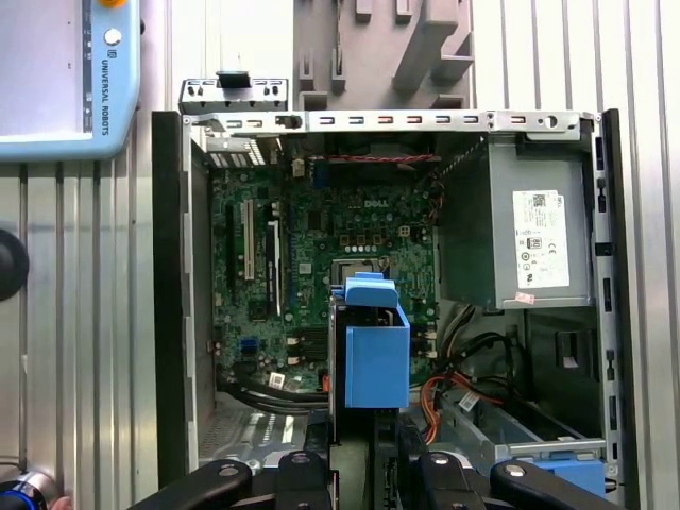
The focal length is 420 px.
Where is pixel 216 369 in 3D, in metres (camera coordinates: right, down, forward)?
(-0.132, 0.116, 0.445)

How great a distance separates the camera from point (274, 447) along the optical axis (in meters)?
0.344

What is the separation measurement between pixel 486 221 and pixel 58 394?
47.9 cm

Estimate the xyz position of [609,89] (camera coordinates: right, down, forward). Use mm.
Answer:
(330, -209, 510)

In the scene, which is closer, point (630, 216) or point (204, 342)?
point (204, 342)

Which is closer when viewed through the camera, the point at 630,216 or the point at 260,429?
the point at 260,429

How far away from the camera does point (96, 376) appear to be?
1.511 ft

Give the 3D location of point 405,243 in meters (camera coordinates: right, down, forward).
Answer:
(0.072, -0.018, 0.469)

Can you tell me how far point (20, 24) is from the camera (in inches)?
17.52

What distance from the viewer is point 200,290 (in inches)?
16.22

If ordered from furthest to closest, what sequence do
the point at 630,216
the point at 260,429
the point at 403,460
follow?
the point at 630,216
the point at 260,429
the point at 403,460

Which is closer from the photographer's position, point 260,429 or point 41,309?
point 260,429

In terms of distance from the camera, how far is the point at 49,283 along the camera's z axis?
460mm

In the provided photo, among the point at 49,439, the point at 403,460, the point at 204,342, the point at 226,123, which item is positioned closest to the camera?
the point at 403,460

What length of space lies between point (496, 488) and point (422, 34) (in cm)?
37.1

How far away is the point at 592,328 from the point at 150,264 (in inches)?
17.61

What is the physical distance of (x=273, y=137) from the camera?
0.351m

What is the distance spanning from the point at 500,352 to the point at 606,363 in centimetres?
16.2

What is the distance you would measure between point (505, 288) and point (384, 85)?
0.284 meters

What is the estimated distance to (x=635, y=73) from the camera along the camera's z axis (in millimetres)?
513

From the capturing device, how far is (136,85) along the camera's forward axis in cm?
43.8

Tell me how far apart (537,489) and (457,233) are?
1.111 ft

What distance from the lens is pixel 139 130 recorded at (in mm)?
473
